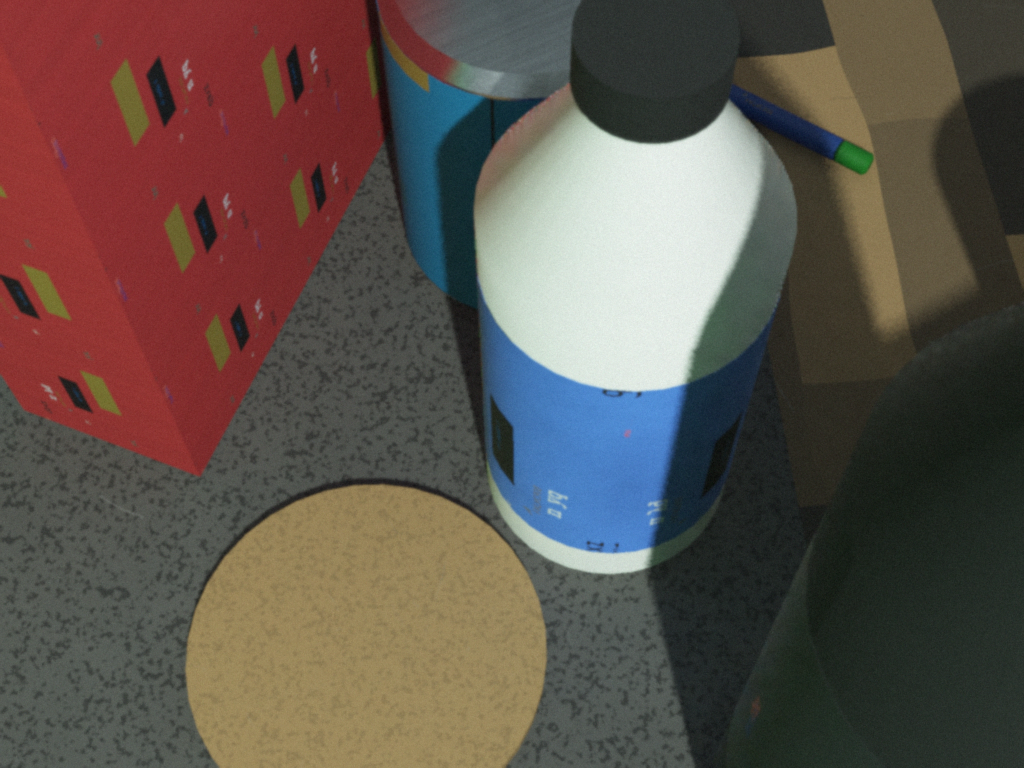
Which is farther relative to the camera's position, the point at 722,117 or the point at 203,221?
the point at 203,221

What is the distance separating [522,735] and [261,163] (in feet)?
0.534

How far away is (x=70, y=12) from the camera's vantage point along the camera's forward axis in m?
0.278

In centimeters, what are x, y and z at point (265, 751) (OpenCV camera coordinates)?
(-6.3, 9.4, 38.2)

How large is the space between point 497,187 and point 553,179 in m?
0.021

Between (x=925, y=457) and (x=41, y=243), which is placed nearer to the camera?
(x=925, y=457)

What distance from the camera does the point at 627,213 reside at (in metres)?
0.282

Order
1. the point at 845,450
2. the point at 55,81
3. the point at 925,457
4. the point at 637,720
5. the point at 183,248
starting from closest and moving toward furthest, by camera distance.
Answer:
the point at 925,457, the point at 55,81, the point at 183,248, the point at 637,720, the point at 845,450

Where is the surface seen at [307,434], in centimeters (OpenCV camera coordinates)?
(-5.9, 1.5, 42.9)

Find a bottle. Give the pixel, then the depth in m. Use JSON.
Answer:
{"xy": [627, 287], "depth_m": 0.290}

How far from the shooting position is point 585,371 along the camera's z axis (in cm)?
30.9

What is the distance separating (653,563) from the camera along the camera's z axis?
0.407 meters

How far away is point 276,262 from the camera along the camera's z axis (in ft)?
1.385

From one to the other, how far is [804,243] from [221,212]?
0.183 meters

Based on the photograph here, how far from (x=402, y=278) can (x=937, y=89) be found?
0.186m

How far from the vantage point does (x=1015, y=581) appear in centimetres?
18.6

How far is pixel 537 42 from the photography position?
1.163ft

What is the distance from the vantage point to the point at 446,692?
38.9cm
